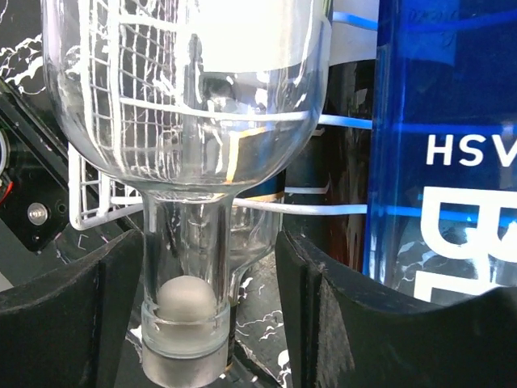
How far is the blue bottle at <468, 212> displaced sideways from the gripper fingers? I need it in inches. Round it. It's 3in to the right.
